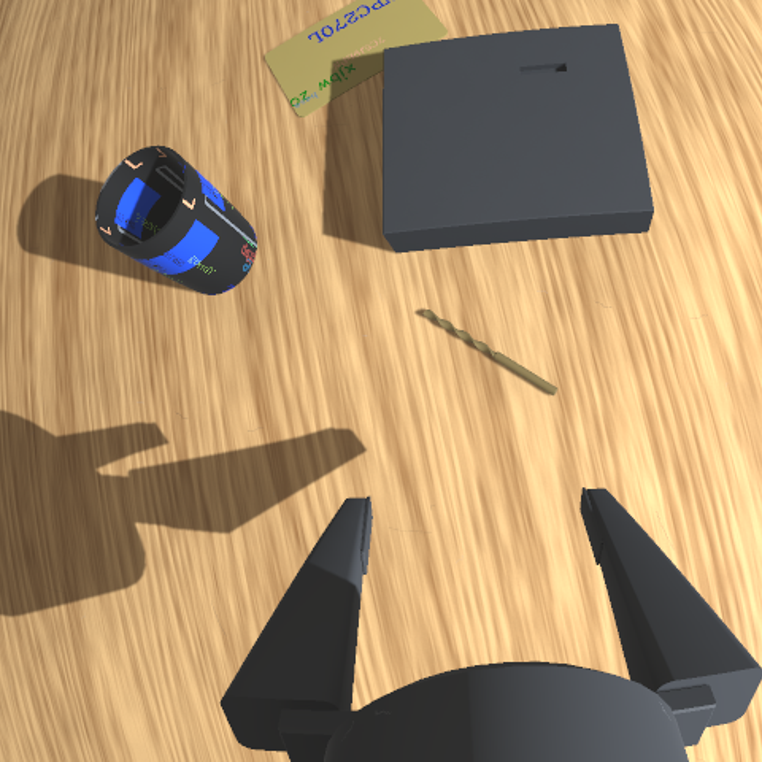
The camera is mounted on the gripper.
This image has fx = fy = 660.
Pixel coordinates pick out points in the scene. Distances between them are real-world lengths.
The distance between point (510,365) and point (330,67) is 180 mm.
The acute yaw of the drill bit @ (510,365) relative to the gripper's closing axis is 36°.
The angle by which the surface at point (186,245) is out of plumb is 1°.
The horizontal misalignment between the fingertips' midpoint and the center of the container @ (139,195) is 173 mm.
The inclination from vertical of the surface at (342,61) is 90°.
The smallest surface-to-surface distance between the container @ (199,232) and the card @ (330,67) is 58 mm.
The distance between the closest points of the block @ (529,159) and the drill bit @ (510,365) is 27 mm.
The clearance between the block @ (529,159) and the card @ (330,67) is 7 mm.
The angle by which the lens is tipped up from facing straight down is 19°.
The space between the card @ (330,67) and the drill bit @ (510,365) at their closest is 121 mm.
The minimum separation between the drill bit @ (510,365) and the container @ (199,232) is 86 mm.
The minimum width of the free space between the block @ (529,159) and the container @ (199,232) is 65 mm.
